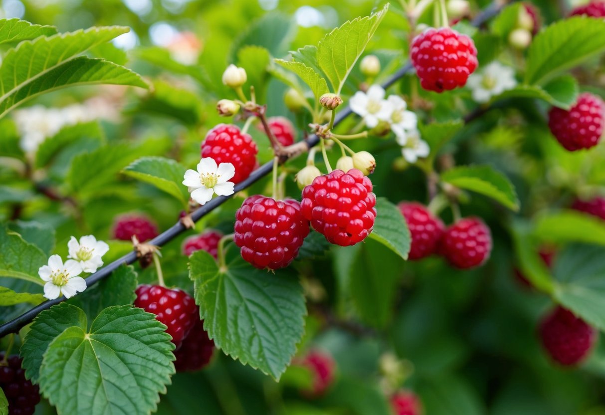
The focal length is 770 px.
From the lens, the ripe red raspberry located at x=340, y=206 is about 7.6 in away.
Looking at the white flower located at x=491, y=82 and the green leaf located at x=250, y=311, what sits nearer the lens is the green leaf.
The surface at x=72, y=321 lies at roughly 8.0 in from the camera.
The distance between the lens and the surface at x=273, y=27 is 12.0 in.
The vector from the ripe red raspberry located at x=340, y=206 to the green leaf located at x=250, y=311 has a length of 1.7 in.
Along the camera's viewing axis, the surface at x=5, y=256 is 8.3 in out.
